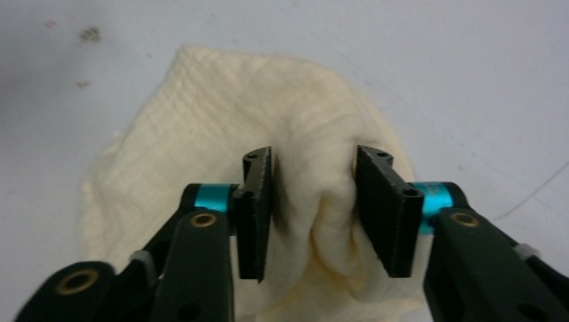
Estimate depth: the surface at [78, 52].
Around 24.4 centimeters
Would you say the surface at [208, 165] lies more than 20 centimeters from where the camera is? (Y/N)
N
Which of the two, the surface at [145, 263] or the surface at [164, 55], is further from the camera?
The surface at [164, 55]
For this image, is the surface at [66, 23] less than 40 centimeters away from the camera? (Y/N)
Y
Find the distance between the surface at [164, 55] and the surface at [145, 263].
Around 20.4 centimeters
